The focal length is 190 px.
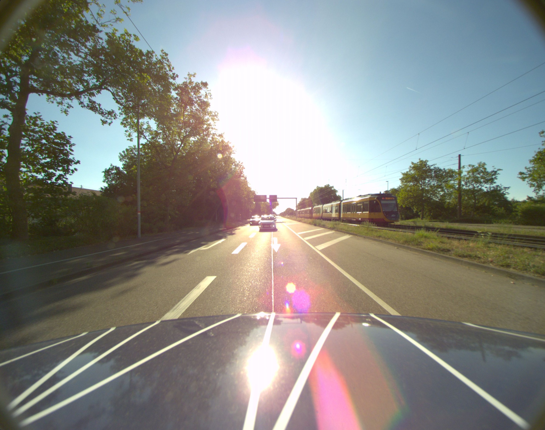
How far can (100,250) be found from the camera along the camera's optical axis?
8718 millimetres

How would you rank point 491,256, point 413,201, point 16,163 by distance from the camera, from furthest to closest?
point 413,201
point 16,163
point 491,256

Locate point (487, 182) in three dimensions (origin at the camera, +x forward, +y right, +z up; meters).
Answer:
(27.79, 31.07, 5.08)

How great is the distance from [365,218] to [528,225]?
19.6 meters

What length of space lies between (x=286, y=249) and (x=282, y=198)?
44.5 m

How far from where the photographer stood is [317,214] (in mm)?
49302

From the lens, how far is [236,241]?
487 inches

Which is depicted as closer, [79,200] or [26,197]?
[26,197]

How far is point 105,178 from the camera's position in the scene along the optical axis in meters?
38.3

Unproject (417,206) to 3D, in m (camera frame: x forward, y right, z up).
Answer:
(43.37, 32.63, 2.32)

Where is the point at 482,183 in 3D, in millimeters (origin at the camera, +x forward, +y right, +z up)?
(28625, 31250, 5028)

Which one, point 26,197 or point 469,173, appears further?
point 469,173

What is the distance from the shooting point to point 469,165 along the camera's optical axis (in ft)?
94.1

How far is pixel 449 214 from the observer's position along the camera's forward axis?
3886 centimetres

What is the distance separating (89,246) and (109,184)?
34.2 m

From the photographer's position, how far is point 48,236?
31.0 ft

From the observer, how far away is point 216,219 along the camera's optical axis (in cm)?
3162

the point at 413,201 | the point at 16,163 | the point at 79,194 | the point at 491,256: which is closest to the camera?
the point at 491,256

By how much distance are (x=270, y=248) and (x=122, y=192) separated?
29.6 meters

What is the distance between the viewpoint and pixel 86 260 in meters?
6.92

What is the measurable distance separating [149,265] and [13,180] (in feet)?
20.8

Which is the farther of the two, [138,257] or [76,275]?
[138,257]

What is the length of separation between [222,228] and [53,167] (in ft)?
48.0
